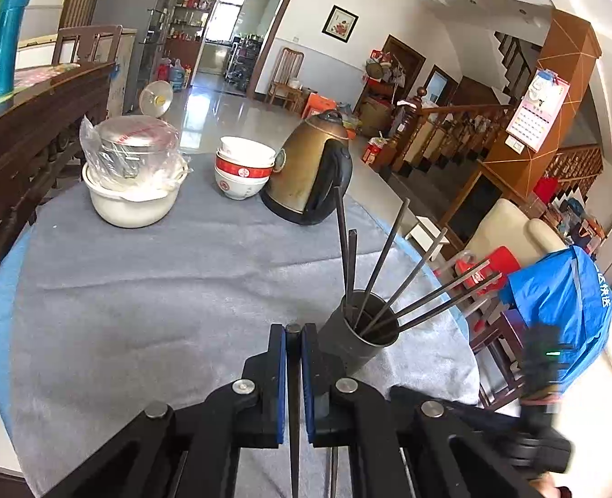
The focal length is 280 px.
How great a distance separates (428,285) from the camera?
578 millimetres

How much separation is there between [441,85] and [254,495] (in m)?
6.443

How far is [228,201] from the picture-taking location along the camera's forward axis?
54.6 cm

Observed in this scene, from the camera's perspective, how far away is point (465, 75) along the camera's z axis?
436.6 cm

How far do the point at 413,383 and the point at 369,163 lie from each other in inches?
129.54

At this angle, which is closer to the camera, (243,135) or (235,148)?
(235,148)

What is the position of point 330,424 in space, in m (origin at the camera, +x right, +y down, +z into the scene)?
(0.007, 0.047, 0.064)

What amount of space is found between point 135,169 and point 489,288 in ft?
6.059

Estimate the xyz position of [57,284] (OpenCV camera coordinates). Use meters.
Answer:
(-0.330, 0.043, 0.259)

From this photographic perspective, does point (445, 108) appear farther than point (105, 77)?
Yes

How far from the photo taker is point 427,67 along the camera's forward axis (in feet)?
13.933

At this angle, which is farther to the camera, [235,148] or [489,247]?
[489,247]

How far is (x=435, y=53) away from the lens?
13.210ft

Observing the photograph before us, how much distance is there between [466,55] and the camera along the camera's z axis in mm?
3782

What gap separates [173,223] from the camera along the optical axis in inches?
17.21

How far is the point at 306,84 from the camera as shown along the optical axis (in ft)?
13.348

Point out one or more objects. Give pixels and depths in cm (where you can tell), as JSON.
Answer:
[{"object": "single dark chopstick", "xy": [294, 426]}, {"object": "brass kettle", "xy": [312, 167], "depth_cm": 51.1}, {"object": "wrapped pot", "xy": [135, 162], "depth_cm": 31.8}, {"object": "dark grey cup", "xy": [353, 339], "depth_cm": 28.5}, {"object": "counter", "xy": [130, 303], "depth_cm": 30.0}]

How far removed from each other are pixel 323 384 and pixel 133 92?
292.7 centimetres
